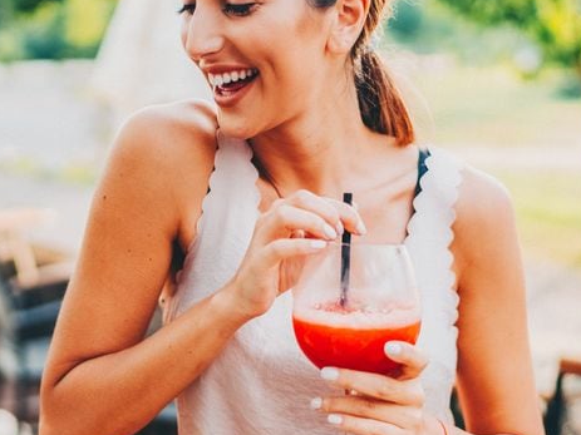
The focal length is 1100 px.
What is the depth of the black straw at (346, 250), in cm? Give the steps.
Opposite edges: (348, 192), (343, 308)
True span ~ 12.3 cm
Apparent span = sqrt((348 - 343)**2 + (308 - 192)**2) = 116 px
Distance = focal length * true span / apparent span = 1100 * 12.3 / 116 = 116.6 cm
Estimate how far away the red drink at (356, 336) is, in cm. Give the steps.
Opposite edges: (293, 331), (418, 339)
True span ~ 13.4 cm
Apparent span = sqrt((418 - 293)**2 + (339 - 331)**2) = 125 px
Distance = focal length * true span / apparent span = 1100 * 13.4 / 125 = 117.9 cm
